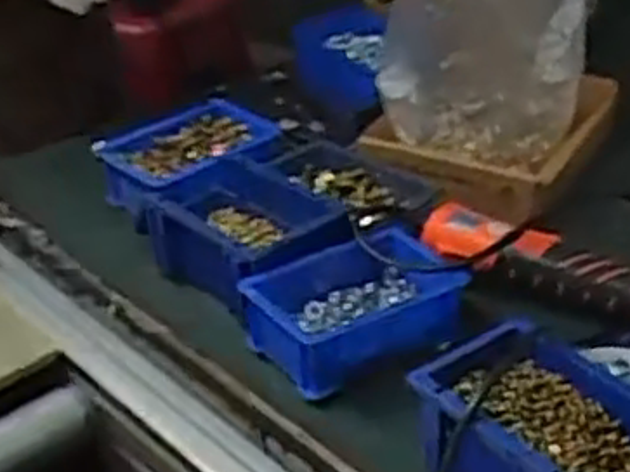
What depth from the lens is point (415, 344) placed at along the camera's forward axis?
828 mm

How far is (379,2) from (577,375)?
64.9cm

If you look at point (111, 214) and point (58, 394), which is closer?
point (58, 394)

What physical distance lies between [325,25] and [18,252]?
16.75 inches

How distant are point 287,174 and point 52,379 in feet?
0.85

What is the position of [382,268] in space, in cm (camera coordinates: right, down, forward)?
(5.1, 2.4, 83.7)

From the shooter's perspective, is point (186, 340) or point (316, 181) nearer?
point (186, 340)

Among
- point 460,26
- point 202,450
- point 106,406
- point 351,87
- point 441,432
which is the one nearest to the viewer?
point 441,432

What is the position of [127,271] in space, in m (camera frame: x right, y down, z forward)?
(-0.153, 0.029, 0.906)

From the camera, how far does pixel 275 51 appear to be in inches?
104.44

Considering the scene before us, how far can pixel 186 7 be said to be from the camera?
7.414ft

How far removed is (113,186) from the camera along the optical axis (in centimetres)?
100.0

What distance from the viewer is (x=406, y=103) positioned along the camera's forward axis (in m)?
1.03

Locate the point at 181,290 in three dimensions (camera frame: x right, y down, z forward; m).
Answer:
(-0.108, 0.044, 0.897)

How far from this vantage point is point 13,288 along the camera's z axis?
95.7 cm

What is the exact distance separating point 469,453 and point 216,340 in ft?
0.86

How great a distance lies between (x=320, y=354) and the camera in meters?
0.73

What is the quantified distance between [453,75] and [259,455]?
1.445 feet

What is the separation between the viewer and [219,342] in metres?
0.84

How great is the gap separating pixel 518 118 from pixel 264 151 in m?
0.25

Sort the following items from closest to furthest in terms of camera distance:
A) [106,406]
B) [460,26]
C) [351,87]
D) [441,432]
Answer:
[441,432] → [106,406] → [460,26] → [351,87]

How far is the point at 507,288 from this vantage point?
33.04 inches

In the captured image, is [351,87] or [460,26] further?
[351,87]
